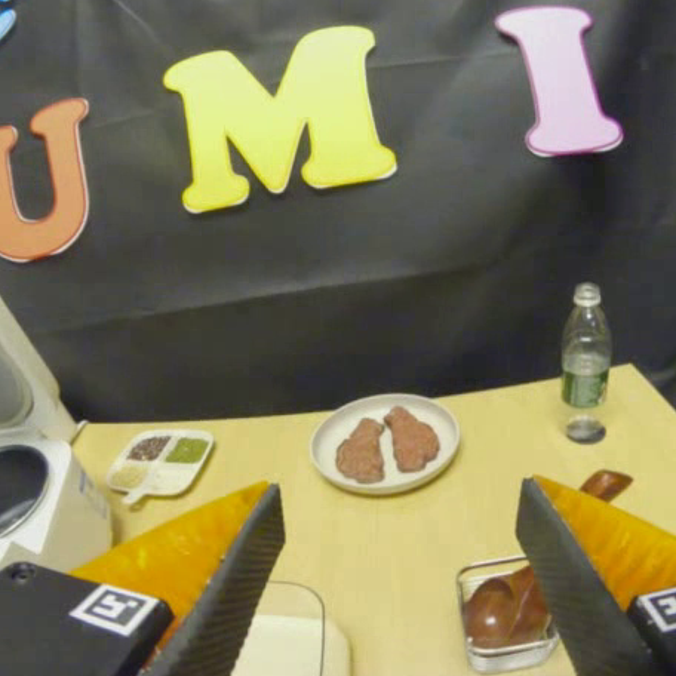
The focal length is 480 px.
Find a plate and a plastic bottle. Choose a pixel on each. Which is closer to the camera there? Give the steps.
Plate: at (368, 408), depth ≈ 71.7 cm
Plastic bottle: at (586, 334), depth ≈ 54.5 cm
Compare the depths: 54.5 < 71.7
Closer: plastic bottle
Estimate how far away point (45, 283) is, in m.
0.73
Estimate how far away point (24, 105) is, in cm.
61.1
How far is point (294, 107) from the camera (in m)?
0.72
